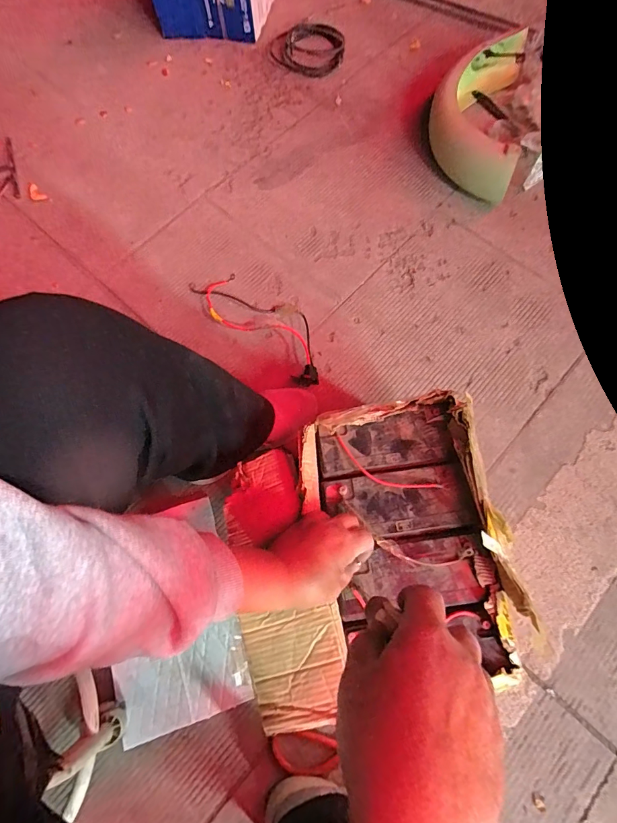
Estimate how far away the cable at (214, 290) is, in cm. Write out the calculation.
Edges: (191, 285), (316, 385)
True size ~ 29.2 cm
Size in pixels = sqrt((316 - 191)**2 + (385 - 285)**2) = 160 px
Focal length ~ 400 px
Distance = focal length * true size / size in pixels = 400 * 29.2 / 160 = 73.0 cm
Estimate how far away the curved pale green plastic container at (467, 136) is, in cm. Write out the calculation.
Edges: (501, 36), (492, 206)
True size ~ 35.5 cm
Size in pixels = sqrt((501 - 492)**2 + (206 - 36)**2) = 170 px
Distance = focal length * true size / size in pixels = 400 * 35.5 / 170 = 83.5 cm
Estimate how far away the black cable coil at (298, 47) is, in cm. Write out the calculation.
Edges: (270, 50), (344, 50)
True size ~ 17.9 cm
Size in pixels = 344 - 270 = 74 px
Distance = focal length * true size / size in pixels = 400 * 17.9 / 74 = 96.8 cm
